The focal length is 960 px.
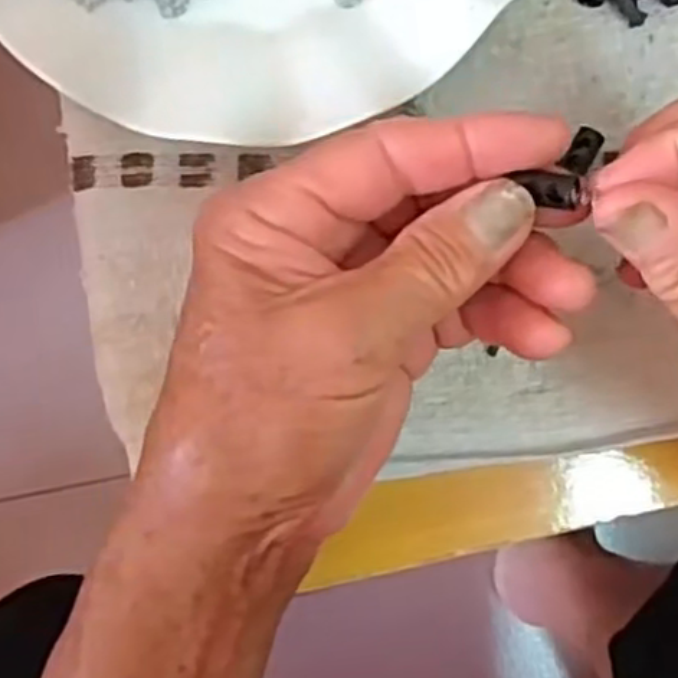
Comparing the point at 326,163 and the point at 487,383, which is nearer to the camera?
the point at 326,163

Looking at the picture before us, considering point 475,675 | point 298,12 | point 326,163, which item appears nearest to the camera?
point 326,163

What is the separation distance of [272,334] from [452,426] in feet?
0.345

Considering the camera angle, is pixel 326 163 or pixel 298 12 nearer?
pixel 326 163

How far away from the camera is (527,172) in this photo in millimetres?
240

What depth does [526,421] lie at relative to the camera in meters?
0.310

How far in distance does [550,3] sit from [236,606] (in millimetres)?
212

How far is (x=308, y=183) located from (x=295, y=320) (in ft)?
0.121

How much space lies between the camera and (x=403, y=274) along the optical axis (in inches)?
9.06

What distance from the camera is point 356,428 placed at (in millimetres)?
234

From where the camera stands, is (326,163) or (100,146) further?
(100,146)

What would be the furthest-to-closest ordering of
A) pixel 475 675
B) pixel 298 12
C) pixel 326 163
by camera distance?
1. pixel 475 675
2. pixel 298 12
3. pixel 326 163

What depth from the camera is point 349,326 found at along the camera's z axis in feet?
0.721

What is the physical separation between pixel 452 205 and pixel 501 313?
0.033 meters

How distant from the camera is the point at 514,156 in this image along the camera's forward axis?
0.239 meters

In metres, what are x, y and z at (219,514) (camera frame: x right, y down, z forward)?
(-0.027, 0.040, 0.231)

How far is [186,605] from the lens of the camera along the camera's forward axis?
0.806 feet

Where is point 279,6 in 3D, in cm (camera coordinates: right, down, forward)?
(-1.9, -10.8, 30.2)

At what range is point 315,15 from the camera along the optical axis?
0.987ft

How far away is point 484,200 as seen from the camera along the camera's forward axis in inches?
9.34

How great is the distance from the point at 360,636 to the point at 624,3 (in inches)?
23.75

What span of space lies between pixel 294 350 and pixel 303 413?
0.047ft

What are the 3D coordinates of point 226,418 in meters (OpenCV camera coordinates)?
(-0.025, 0.017, 0.225)
